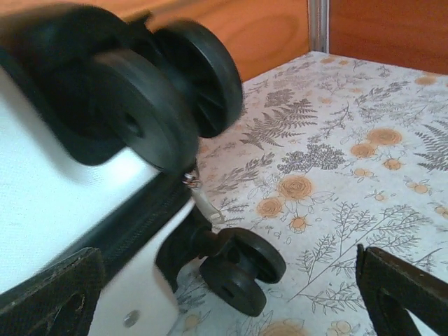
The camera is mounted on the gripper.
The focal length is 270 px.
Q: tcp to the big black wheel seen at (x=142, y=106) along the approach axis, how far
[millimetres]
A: 31 mm
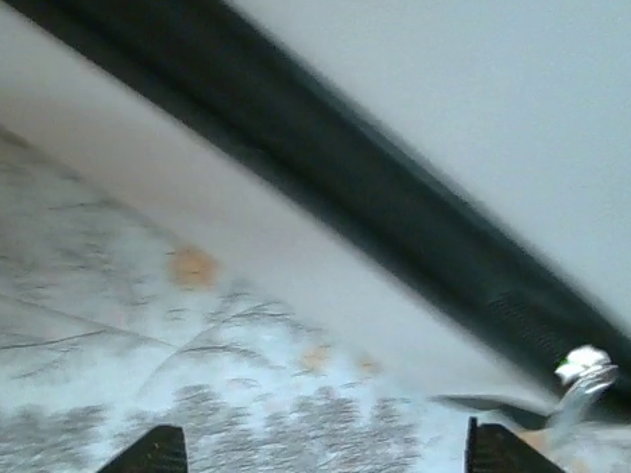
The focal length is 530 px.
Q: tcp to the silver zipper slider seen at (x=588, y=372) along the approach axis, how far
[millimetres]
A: 57 mm
